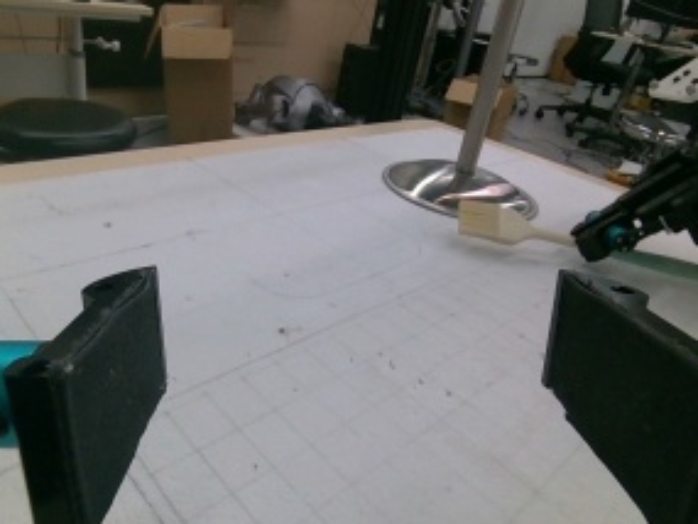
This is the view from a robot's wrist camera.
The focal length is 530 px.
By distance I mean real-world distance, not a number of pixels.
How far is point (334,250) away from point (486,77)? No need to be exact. The distance of point (334,250) from point (486,77) is about 0.23 m.
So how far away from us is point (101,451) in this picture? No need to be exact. The scene depth at point (101,451) is 0.07 m.
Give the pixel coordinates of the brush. (495,221)
